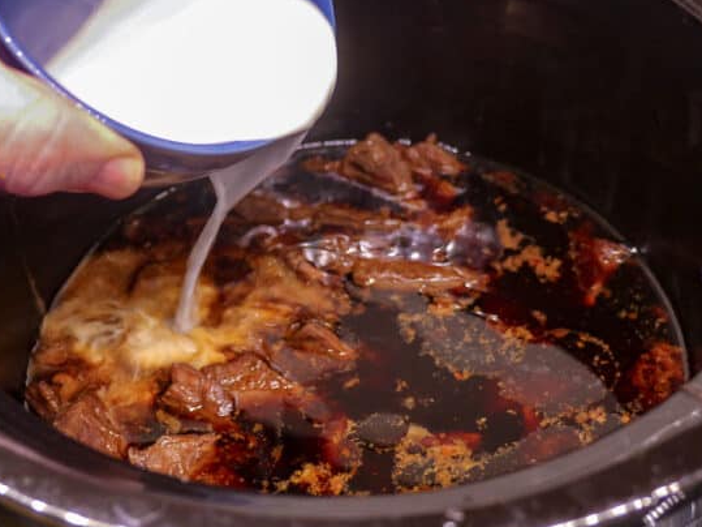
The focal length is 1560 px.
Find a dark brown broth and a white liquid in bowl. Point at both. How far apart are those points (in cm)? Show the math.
Dark brown broth: at (464, 355), depth ≈ 54.0 cm
White liquid in bowl: at (205, 75), depth ≈ 48.2 cm
Offset across the image ≈ 12.4 cm
Depth offset = 54.0 − 48.2 = 5.8 cm
Total distance = √(offset across the image² + depth offset²) = √(12.4² + 5.8²) = 13.7 cm
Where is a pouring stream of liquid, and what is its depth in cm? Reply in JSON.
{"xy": [224, 201], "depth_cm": 52.3}
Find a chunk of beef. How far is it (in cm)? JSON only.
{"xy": [416, 277], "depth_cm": 56.7}
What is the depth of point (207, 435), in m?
0.509
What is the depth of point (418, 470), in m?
0.501
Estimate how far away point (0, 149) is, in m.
0.415
